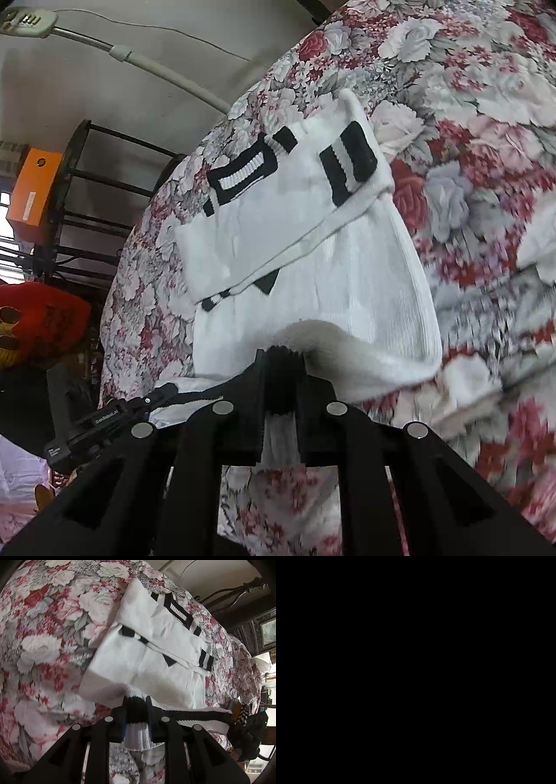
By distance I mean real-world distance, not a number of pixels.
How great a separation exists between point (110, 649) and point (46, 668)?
0.128 meters

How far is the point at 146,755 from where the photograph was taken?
150 millimetres

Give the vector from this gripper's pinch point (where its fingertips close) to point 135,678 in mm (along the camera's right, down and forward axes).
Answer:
(-1, -24, 88)

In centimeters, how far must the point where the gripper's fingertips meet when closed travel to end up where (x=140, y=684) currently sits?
9.0

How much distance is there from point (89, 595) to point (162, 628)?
20.6 cm

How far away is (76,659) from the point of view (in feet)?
0.533

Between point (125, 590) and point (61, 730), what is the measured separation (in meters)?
0.368

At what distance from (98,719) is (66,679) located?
0.091 meters

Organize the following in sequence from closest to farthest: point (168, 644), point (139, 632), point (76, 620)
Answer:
point (76, 620)
point (139, 632)
point (168, 644)

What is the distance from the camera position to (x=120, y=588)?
0.730 feet

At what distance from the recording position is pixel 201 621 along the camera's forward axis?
0.350 m

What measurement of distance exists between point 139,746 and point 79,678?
14.7cm

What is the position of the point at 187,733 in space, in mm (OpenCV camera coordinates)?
(40, 46, 65)

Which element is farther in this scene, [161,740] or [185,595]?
[185,595]

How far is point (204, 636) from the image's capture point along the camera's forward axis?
36.6cm

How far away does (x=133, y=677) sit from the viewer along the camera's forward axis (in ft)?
0.708

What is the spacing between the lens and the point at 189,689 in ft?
0.911

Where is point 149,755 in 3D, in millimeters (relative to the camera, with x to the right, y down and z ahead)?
(24, 150, 152)

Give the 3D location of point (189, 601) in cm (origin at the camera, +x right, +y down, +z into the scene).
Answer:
(21.8, -29.8, 32.6)

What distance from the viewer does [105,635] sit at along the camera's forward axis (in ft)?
0.654

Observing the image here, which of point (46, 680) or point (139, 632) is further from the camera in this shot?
point (139, 632)

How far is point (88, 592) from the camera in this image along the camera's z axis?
0.178 metres

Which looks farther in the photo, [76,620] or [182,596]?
[182,596]

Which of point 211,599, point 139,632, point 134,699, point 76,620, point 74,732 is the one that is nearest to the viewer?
point 74,732

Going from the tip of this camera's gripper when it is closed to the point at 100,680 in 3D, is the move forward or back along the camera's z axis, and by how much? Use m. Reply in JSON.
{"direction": "forward", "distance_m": 0.048}

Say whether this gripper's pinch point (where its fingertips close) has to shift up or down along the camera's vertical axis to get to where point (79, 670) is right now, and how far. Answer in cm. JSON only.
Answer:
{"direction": "up", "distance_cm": 4.0}

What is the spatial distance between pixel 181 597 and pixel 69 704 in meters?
0.471
